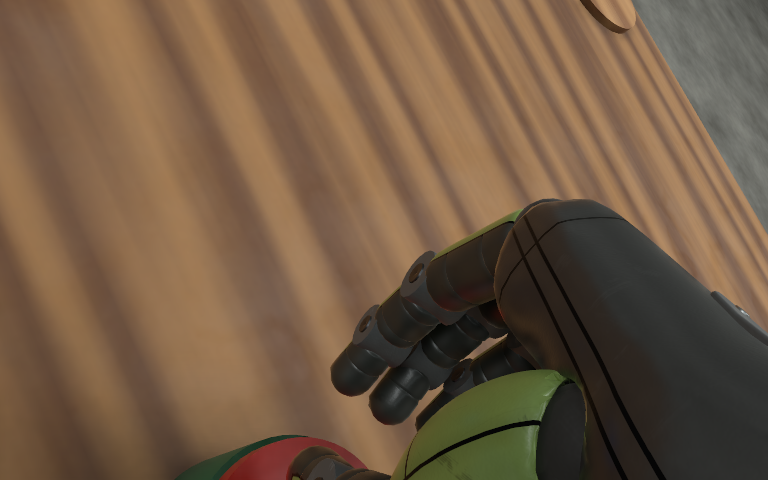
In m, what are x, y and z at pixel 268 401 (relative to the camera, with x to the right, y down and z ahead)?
(-0.047, 0.065, 0.256)

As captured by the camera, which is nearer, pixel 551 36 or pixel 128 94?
pixel 128 94

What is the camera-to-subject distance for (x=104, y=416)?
0.715ft

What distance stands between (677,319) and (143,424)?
19.1cm

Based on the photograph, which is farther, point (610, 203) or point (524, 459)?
point (610, 203)

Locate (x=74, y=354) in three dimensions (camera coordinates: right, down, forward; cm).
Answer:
(-10.7, 4.0, 22.0)

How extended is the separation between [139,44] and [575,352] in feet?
0.840

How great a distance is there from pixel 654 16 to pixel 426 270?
11.752 feet

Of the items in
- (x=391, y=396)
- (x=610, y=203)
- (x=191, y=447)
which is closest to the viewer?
(x=391, y=396)

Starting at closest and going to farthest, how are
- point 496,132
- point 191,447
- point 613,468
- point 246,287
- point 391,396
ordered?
point 613,468 < point 391,396 < point 191,447 < point 246,287 < point 496,132

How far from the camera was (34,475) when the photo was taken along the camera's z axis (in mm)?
199

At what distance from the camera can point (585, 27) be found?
585 millimetres

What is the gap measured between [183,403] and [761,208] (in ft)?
11.339

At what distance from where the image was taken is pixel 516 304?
0.122 metres

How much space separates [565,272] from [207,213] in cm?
19.4

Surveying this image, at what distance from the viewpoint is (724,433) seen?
73 millimetres

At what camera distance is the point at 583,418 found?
3.63 inches

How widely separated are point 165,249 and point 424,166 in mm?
167

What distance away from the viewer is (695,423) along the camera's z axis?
0.076 metres

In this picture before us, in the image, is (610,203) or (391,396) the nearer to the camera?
(391,396)

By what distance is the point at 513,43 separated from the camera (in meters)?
0.492

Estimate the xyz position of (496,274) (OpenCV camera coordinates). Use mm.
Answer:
(23, 7, 133)

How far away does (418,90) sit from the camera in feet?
1.299
